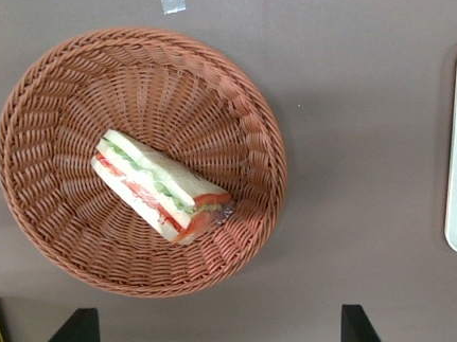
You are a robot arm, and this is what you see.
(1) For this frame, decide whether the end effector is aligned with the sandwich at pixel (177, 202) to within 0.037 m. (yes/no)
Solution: No
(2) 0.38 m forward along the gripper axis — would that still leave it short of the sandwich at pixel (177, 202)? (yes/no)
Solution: No
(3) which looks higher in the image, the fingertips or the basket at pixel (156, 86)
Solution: The basket at pixel (156, 86)
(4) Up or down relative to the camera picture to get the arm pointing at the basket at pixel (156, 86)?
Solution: up
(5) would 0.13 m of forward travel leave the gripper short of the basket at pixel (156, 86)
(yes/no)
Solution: Yes
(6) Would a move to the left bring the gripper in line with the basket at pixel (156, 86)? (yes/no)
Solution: Yes
